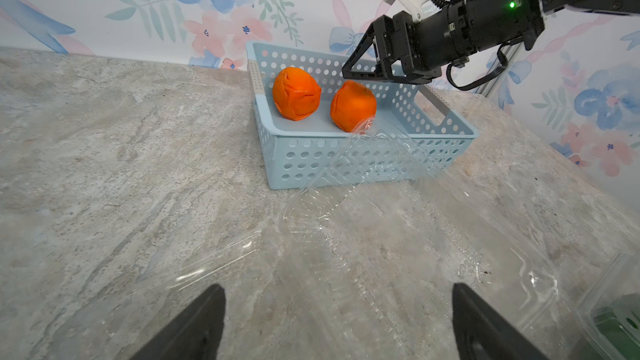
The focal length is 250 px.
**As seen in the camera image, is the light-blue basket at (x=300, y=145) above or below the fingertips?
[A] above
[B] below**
A

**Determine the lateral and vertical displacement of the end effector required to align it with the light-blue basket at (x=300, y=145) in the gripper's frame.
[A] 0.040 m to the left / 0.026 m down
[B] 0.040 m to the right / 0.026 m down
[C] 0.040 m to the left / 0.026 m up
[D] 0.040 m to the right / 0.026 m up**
A

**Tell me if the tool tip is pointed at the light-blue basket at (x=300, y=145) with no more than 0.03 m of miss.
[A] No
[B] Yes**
A

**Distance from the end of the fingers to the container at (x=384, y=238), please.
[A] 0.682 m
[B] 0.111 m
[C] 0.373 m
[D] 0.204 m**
D

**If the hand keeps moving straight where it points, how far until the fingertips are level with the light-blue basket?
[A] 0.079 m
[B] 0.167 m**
B

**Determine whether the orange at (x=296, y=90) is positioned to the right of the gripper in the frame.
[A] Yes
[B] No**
B

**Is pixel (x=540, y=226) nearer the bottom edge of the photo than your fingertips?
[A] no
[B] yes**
A

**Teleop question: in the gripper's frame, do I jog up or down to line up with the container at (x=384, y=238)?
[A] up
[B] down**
B

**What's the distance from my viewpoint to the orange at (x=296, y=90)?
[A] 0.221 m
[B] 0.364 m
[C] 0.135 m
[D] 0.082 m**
B

